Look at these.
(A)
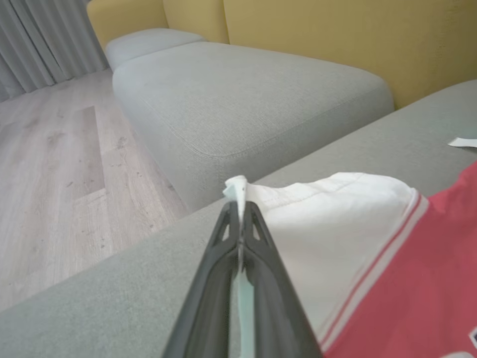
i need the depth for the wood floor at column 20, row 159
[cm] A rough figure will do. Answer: 134
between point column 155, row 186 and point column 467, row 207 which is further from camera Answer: point column 155, row 186
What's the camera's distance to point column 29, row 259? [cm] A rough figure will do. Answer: 76
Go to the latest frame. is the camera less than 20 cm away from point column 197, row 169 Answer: no
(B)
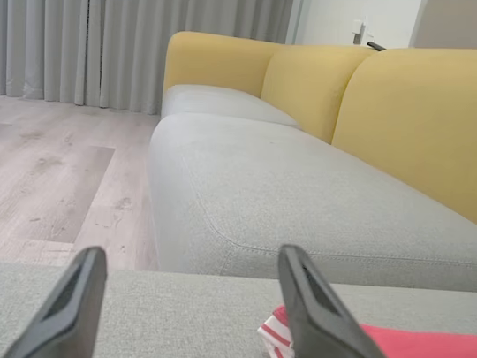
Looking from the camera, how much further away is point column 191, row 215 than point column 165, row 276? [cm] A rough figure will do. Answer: 31
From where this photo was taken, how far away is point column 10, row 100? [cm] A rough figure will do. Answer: 319
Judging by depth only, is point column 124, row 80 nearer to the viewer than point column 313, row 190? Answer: no
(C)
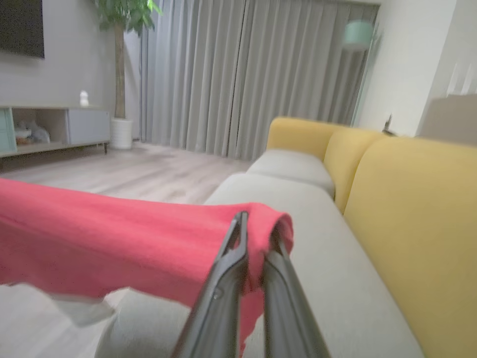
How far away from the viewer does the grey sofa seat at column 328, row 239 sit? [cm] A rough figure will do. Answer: 68
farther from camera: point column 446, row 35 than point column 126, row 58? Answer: no
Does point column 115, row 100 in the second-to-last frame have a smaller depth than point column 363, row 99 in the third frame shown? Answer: no
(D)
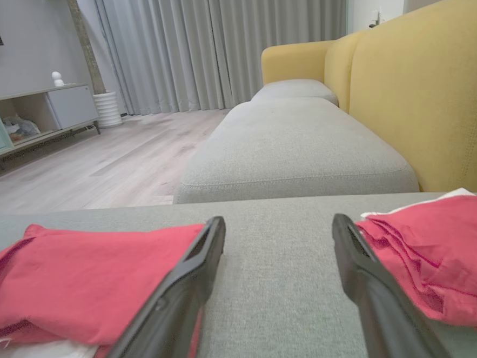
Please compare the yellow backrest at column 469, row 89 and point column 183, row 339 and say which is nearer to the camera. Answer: point column 183, row 339
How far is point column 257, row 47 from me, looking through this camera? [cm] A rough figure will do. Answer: 340
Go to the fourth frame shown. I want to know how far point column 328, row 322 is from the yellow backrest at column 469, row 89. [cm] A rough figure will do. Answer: 48
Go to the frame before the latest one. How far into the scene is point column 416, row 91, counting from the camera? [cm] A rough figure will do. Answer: 144
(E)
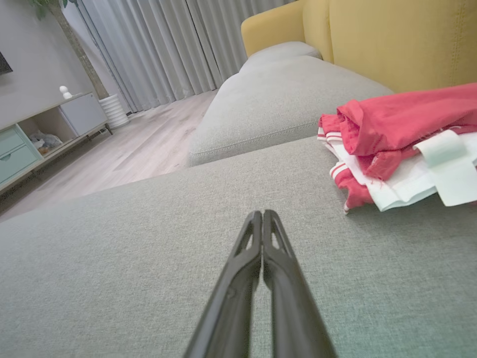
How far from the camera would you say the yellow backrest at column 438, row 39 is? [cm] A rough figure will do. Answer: 43
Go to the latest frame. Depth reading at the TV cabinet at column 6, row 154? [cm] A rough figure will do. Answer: 189
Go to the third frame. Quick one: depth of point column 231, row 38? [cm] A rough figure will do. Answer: 328
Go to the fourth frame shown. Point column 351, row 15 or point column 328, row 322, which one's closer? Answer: point column 328, row 322
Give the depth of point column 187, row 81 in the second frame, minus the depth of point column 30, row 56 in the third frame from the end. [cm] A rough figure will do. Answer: 78
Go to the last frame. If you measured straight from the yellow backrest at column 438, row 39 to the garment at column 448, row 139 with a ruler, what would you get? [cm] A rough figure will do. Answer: 43
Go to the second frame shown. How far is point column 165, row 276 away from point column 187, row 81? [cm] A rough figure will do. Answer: 260
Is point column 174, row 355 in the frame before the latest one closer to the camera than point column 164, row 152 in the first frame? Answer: yes
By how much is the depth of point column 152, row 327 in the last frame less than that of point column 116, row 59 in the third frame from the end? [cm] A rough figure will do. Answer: 273
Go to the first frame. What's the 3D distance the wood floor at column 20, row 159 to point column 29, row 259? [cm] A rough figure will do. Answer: 89
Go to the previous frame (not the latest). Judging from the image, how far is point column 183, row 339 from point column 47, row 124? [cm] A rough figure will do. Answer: 299
